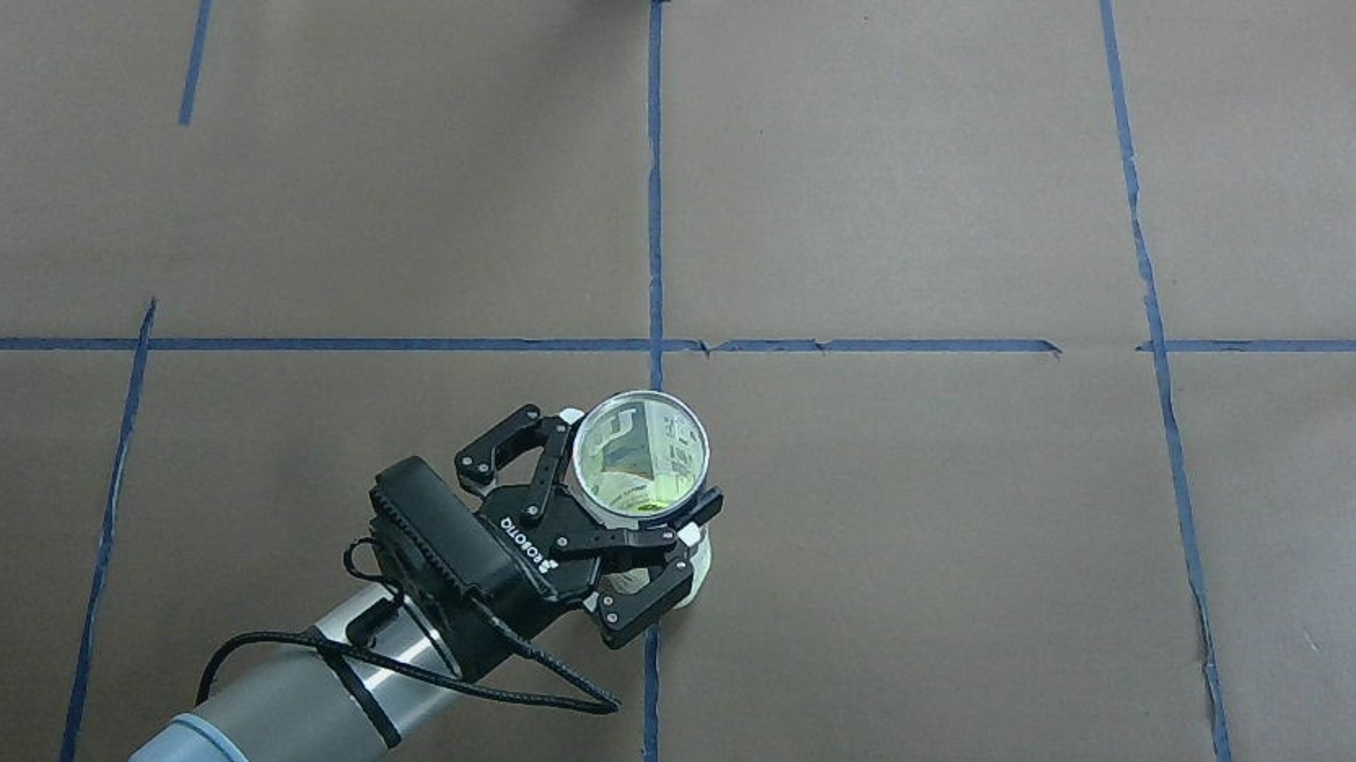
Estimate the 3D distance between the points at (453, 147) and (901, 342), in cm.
41.3
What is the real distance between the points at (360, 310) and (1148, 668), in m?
0.653
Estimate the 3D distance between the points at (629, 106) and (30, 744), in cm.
67.5
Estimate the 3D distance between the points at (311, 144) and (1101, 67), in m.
0.686
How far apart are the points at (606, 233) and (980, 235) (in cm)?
30.8
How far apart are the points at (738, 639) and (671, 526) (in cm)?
21.6
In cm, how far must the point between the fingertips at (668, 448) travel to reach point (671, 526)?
5.8
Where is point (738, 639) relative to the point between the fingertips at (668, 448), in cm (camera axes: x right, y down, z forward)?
4.9, 13.3, 15.3
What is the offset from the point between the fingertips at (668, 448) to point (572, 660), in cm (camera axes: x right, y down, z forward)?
-7.0, 14.7, 14.9
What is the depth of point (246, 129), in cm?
96.8
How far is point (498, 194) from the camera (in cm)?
94.5
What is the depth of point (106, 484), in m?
0.852
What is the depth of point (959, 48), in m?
1.001
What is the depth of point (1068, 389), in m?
0.892
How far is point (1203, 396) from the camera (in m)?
0.889
